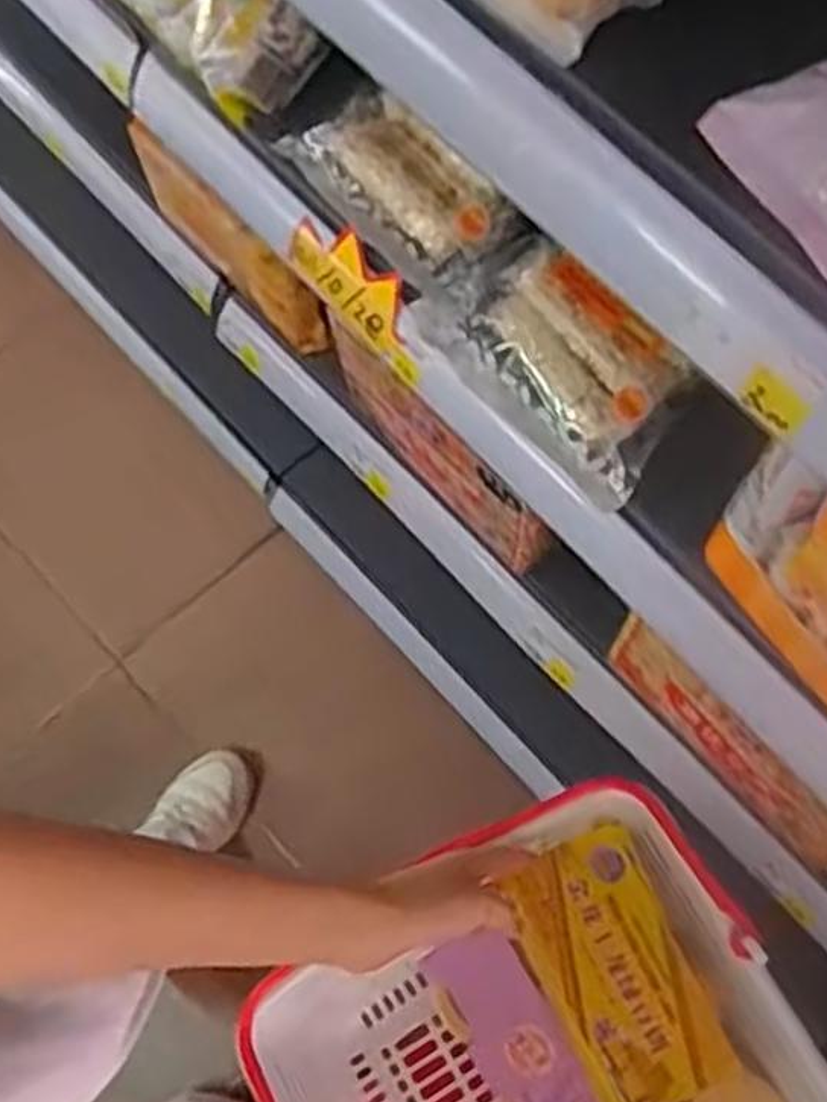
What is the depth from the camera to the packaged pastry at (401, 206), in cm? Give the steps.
Edge pixels: (300, 128), (479, 293)
True size parallel to the image plane ≈ 14.7 cm
Apparent size = √((479 − 300)² + (293 − 128)²) = 243 px
Focal length ≈ 1070 px
Depth = focal length × true size ÷ apparent size = 1070 × 14.7 ÷ 243 = 64.7 cm
